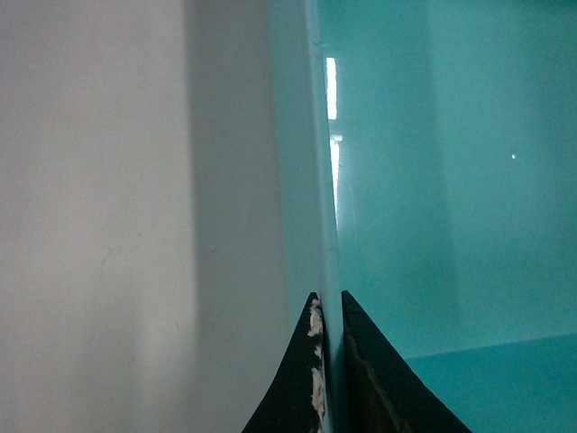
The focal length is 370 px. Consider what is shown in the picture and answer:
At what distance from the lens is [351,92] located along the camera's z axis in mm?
204

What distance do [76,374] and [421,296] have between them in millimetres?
173

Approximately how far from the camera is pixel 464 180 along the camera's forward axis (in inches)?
8.32

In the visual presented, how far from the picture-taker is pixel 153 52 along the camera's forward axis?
19.0 centimetres

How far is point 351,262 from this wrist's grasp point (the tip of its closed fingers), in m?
0.09

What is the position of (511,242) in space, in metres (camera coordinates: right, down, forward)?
(0.127, 0.011, 0.213)

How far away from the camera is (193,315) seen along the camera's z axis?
178mm

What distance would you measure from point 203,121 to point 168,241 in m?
0.07

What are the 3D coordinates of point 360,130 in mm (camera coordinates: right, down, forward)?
(36, -52, 202)

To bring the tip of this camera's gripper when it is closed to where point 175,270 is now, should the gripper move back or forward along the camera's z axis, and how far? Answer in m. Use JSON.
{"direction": "forward", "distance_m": 0.077}

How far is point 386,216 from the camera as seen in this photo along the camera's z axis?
7.82 inches

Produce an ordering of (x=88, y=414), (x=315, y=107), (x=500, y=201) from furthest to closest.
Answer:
(x=500, y=201) → (x=88, y=414) → (x=315, y=107)

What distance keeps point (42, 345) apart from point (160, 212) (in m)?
0.08

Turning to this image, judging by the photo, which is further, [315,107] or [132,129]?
[132,129]

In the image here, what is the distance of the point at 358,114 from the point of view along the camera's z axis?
20.3 cm

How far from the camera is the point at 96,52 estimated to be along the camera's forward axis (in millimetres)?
184

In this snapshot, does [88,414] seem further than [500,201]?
No

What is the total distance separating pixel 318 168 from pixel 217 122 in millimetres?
122

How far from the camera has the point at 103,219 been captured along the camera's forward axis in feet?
0.57

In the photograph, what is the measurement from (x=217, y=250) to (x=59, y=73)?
0.12 m

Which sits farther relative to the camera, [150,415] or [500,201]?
[500,201]

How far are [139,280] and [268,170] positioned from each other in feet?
0.27

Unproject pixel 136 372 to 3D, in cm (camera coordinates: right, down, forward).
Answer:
(-7.5, 7.0, 17.1)

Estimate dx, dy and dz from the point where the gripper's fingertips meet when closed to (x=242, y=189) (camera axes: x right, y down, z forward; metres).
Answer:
(-0.036, -0.040, 0.088)

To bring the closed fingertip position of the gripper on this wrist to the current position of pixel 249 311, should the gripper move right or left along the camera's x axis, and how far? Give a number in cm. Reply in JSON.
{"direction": "left", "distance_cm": 3.1}

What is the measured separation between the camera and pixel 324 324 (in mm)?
85

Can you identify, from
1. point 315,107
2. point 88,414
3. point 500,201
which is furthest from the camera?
point 500,201
